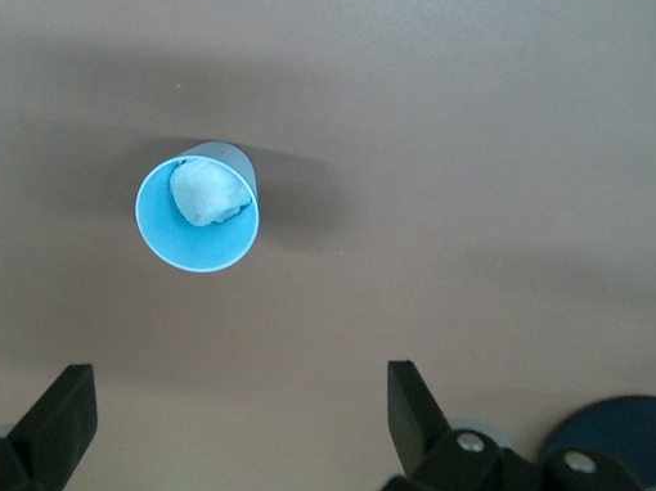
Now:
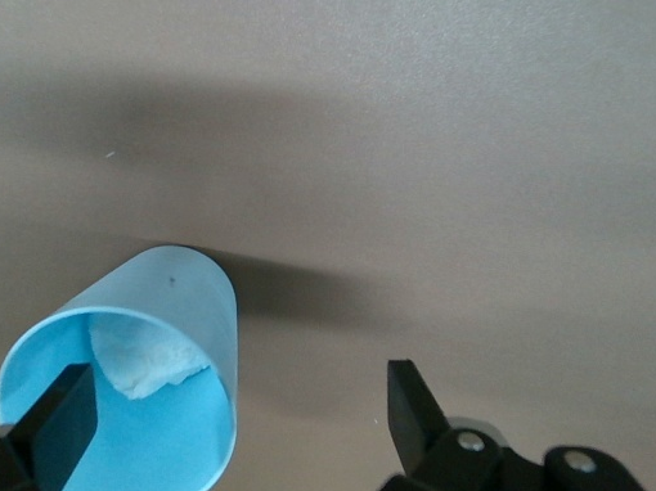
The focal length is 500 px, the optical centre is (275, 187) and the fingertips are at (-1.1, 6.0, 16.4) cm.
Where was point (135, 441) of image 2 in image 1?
[202, 242]
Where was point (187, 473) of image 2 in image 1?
[227, 255]
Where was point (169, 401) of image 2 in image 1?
[218, 226]
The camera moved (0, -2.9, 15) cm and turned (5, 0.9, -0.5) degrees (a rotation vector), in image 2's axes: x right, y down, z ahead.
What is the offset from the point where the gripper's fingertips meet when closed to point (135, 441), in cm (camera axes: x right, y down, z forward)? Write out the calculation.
Same point in image 1: (202, 242)
Lens distortion: small
Without the rotation = (202, 242) rotated by (-5, -0.9, 0.5) degrees = (192, 286)
Disparity in y = 286 - 441 = -155 px
Pixels from centre = 286 - 187 = 99 px
Depth = (focal length * move down - pixels from centre * move ahead) / disparity = (500 * (-2.9) - 99 * 15) / (-155) = (-1450 - 1485) / (-155) = -2935 / (-155) = 18.9 cm
Right of the camera = (x - centre x) * depth / focal length = (135 - 275) * 18.9 / 500 = -5.3 cm
Down from the camera = (y - centre y) * depth / focal length = (441 - 187) * 18.9 / 500 = 9.6 cm
From the fingertips = (right, down, depth) - fingertips = (-5.3, 9.6, 18.9) - (-1.1, 6.0, 16.4) = (-4.2, 3.6, 2.5) cm
Between the fingers? no
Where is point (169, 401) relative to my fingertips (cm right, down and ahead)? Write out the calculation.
Same point in image 1: (218, 226)
Lens distortion: small
Without the rotation = (218, 226) rotated by (-5, -0.9, 0.5) degrees = (209, 270)
Disparity in y = 270 - 401 = -131 px
Pixels from centre = 270 - 187 = 83 px
Depth = (focal length * move down - pixels from centre * move ahead) / disparity = (500 * (-2.9) - 83 * 15) / (-131) = (-1450 - 1245) / (-131) = -2695 / (-131) = 20.6 cm
Right of the camera = (x - centre x) * depth / focal length = (169 - 275) * 20.6 / 500 = -4.4 cm
Down from the camera = (y - centre y) * depth / focal length = (401 - 187) * 20.6 / 500 = 8.8 cm
From the fingertips = (right, down, depth) - fingertips = (-4.4, 8.8, 20.6) - (-1.1, 6.0, 16.4) = (-3.3, 2.8, 4.2) cm
Between the fingers? no
